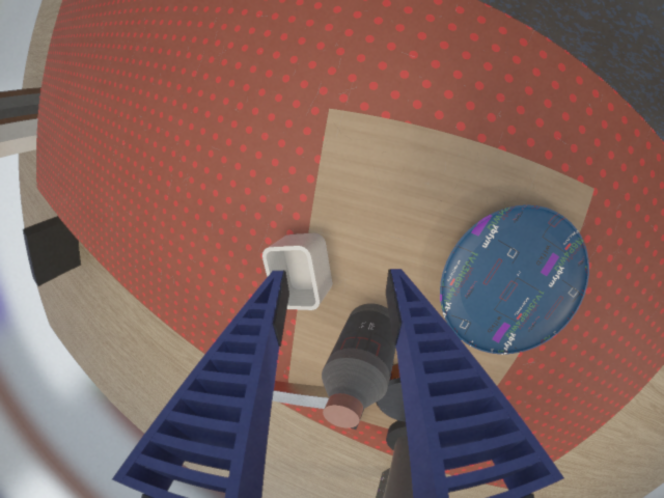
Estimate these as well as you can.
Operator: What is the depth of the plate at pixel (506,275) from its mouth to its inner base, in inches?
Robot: 0.4
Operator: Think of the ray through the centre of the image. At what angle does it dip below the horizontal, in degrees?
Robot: 63
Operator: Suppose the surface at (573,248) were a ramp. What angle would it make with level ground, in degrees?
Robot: 23
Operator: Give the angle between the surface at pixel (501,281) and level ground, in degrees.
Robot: 0
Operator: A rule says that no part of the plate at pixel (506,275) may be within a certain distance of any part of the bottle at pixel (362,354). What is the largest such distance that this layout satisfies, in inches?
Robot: 2.0
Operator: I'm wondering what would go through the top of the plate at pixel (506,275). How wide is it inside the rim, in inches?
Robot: 6.3
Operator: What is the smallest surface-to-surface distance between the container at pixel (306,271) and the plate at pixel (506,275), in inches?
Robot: 4.5
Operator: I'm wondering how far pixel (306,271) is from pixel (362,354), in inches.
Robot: 4.7
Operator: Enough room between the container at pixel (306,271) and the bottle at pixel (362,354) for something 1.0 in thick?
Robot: yes
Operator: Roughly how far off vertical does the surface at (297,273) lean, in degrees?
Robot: 90
